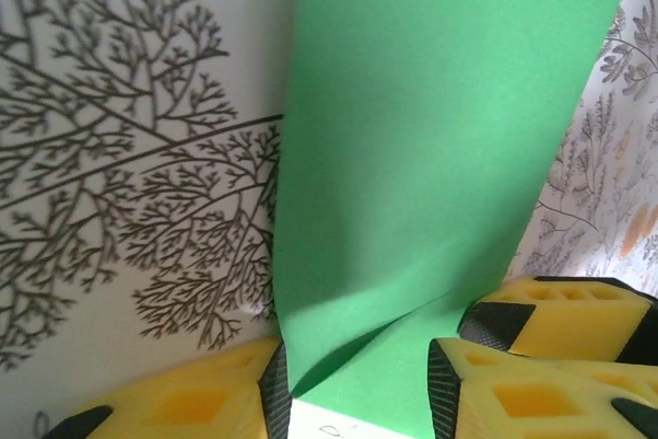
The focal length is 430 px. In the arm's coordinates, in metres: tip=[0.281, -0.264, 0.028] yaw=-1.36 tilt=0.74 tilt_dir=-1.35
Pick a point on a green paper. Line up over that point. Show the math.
Green paper: at (444, 55)
Spot straight below the gripper: (330, 332)
Error right in the picture ~ 0.029 m
Error up in the picture ~ 0.060 m
Picture right, in the arm's axes = (cos(yaw), sin(yaw)) = (cos(-1.36), sin(-1.36)) = (0.209, -0.978)
Picture up, in the arm's axes = (-sin(yaw), cos(yaw)) = (0.978, 0.209)
Move = error right * picture right + error up * picture up = 0.029 * (0.209, -0.978) + 0.060 * (0.978, 0.209) = (0.065, -0.016) m
Goal = tip + move = (0.281, -0.264) + (0.065, -0.016) = (0.346, -0.280) m
Distance to move = sqrt(0.065**2 + (-0.016)**2) = 0.067 m
Lined up before moving (within 0.02 m)? 0.067 >= 0.02, so no
